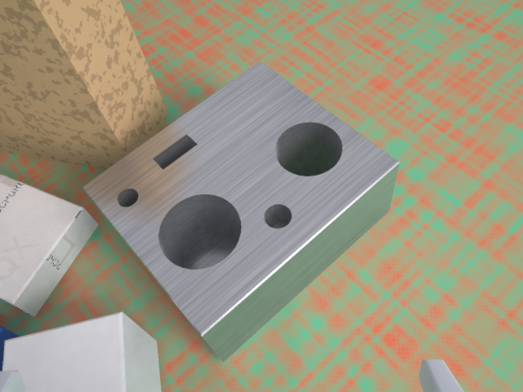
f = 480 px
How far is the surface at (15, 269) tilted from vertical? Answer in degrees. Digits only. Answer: 90
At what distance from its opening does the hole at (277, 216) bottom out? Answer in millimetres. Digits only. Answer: 11
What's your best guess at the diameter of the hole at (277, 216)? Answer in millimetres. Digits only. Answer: 10
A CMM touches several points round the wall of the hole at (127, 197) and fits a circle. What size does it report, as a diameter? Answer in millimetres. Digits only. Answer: 8
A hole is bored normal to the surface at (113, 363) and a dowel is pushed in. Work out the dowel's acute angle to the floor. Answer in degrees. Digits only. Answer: 90
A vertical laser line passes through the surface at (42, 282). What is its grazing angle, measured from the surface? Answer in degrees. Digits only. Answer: 0
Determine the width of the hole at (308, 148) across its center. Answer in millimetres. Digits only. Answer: 26
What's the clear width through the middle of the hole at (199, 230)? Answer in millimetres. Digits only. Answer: 30
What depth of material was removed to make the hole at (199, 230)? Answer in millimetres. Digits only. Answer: 33
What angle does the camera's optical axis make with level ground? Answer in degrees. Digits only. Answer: 58
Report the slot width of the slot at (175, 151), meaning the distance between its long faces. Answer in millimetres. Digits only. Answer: 8
